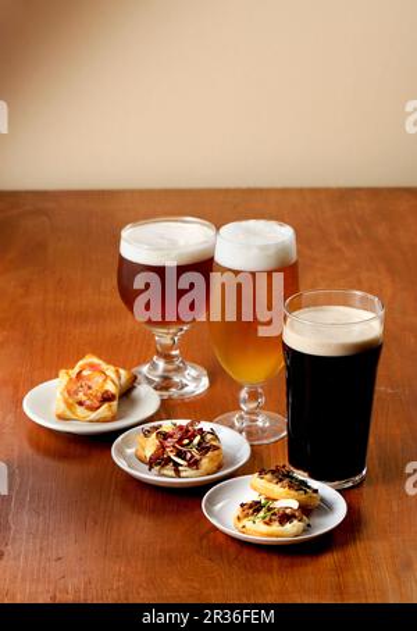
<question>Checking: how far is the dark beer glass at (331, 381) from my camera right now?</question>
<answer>approx. 4.5ft</answer>
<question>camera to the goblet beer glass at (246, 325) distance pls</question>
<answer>approx. 4.9ft</answer>
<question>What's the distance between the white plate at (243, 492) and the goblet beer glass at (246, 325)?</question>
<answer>approx. 0.6ft</answer>
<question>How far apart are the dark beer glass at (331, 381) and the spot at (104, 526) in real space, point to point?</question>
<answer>approx. 0.7ft</answer>
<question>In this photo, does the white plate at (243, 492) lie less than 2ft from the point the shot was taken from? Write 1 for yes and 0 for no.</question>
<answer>0</answer>
